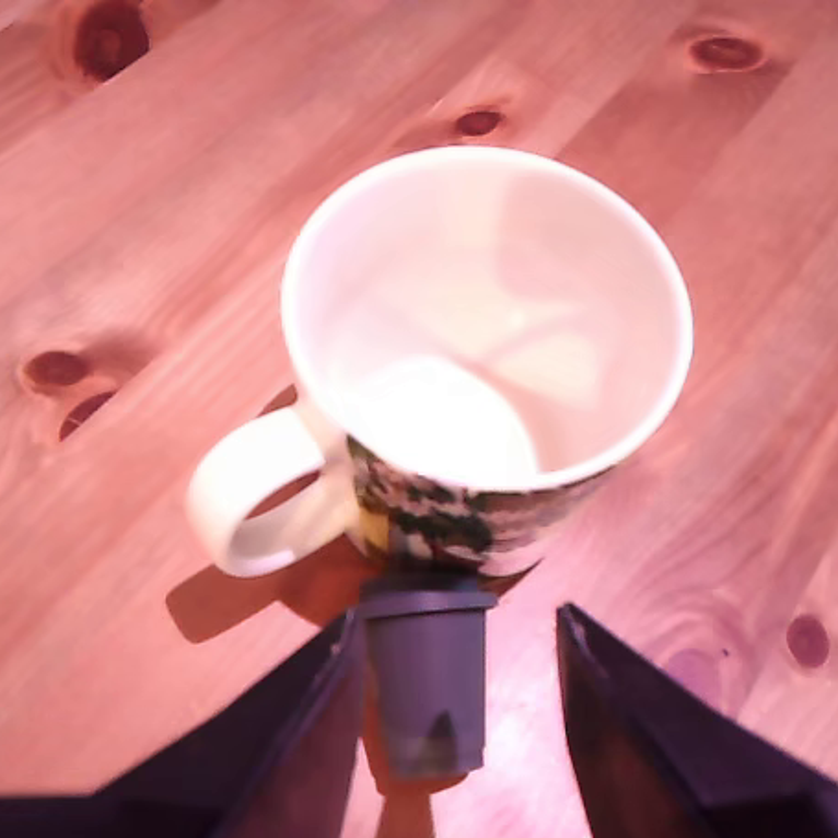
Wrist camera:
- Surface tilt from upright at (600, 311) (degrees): 6°
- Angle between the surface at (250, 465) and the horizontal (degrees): 12°
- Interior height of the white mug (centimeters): 7.5 centimeters
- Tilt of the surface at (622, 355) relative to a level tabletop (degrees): 84°
